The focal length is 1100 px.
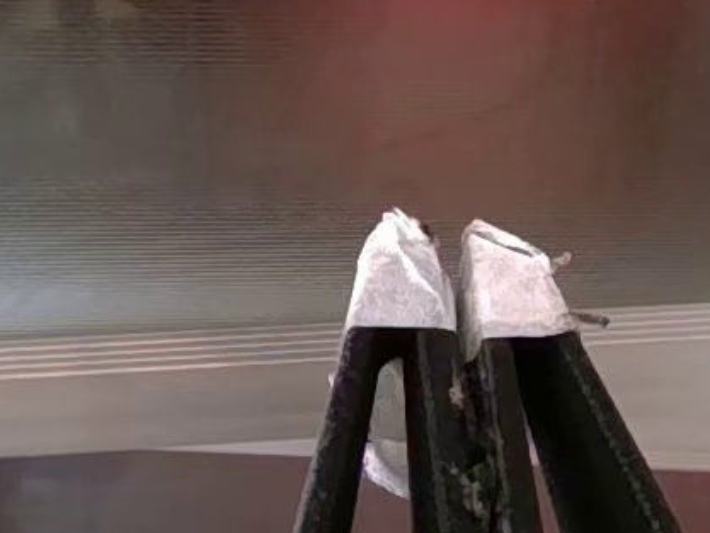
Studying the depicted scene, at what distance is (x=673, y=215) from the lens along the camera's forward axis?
297mm

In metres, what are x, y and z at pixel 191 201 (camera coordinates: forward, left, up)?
(0.314, 0.046, 0.018)

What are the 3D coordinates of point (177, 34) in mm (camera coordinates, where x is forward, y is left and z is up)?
(287, 46, 60)

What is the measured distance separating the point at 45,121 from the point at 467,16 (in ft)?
0.377

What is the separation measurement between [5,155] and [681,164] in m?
0.184

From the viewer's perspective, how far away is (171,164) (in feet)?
0.998

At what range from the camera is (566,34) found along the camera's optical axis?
0.288 m

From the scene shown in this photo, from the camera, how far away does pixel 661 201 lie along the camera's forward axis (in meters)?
0.296

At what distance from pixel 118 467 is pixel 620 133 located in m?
0.191

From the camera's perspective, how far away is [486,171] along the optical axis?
292 mm

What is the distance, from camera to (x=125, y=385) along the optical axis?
0.328 m

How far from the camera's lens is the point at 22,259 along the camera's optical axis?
0.325 meters

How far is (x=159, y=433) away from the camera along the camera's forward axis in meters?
0.329

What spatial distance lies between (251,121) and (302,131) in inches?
0.54

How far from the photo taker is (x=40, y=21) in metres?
0.281

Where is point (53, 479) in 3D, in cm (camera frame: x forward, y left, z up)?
(37.1, 10.2, -7.3)
